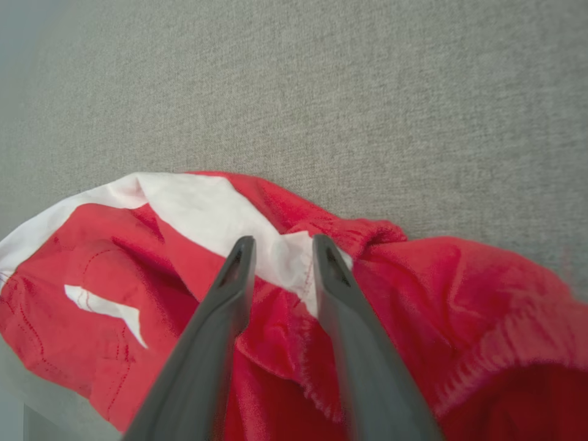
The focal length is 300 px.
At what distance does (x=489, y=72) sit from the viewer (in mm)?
108

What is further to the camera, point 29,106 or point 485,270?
point 29,106

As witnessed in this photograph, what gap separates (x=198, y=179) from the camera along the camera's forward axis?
0.142m

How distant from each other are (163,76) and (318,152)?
0.126 m

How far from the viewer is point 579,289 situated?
0.309 ft

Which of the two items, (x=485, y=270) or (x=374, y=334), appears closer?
(x=374, y=334)

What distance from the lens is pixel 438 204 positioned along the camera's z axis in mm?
112

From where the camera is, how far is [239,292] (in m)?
0.082

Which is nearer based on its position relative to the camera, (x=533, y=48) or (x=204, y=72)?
(x=533, y=48)

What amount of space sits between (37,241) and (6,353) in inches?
8.84

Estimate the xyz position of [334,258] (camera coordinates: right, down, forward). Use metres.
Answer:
(0.012, 0.012, 0.094)

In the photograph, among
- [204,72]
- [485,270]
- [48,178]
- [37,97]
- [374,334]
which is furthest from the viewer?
[37,97]

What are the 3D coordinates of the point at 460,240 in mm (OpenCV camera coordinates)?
(52, 6, 98)

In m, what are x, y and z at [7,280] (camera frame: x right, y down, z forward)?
(-0.206, 0.044, 0.199)

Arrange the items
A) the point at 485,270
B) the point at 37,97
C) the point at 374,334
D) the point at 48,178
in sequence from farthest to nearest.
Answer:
1. the point at 37,97
2. the point at 48,178
3. the point at 485,270
4. the point at 374,334

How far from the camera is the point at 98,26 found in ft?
0.803

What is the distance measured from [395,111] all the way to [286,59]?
62 mm

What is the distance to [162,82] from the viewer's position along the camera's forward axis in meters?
0.187

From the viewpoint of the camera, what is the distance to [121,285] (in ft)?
0.440

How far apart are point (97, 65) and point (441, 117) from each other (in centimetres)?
26.0

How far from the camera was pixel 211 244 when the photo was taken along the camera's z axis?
0.126m

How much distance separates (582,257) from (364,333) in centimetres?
7.6

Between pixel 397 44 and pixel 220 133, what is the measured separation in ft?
0.304
